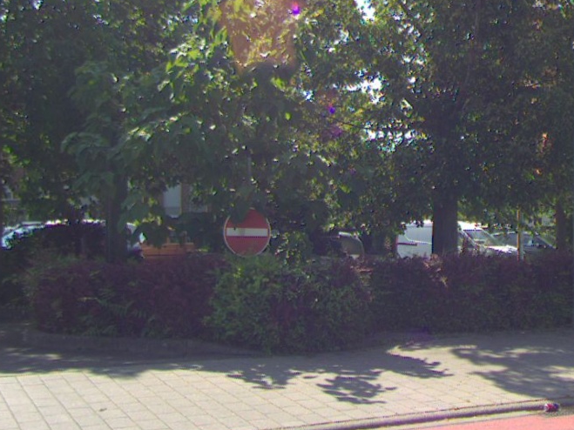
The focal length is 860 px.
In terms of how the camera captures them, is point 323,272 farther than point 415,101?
No

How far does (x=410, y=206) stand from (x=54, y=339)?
18.3 feet

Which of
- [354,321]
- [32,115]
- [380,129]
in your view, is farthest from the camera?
[32,115]

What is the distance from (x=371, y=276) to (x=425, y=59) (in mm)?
3197

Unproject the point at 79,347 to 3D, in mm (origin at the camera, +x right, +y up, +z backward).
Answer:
(-2386, -1486, -10307)

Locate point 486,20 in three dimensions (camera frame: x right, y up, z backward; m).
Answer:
(2.90, 2.70, -12.14)

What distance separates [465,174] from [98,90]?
5303 millimetres

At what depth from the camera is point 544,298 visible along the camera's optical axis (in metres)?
11.2

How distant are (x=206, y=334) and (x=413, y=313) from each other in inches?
103

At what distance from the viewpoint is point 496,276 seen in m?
10.8

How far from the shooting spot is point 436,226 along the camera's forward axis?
13076mm

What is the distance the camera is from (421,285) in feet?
35.1

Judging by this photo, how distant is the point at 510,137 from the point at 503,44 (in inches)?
68.6

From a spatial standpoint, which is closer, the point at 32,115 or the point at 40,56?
the point at 40,56

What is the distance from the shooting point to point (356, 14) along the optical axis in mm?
12894

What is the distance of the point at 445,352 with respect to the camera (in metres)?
9.15

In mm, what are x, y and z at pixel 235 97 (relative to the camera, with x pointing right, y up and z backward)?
(-644, 1484, -11311)

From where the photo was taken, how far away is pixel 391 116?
45.5 feet

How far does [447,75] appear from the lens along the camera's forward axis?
12663 mm

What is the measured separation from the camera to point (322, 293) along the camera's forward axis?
9754 millimetres

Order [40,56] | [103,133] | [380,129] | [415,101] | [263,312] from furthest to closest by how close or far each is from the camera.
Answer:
[40,56]
[380,129]
[415,101]
[103,133]
[263,312]

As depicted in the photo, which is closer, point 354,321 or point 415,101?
point 354,321

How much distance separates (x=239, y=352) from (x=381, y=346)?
1.62 meters
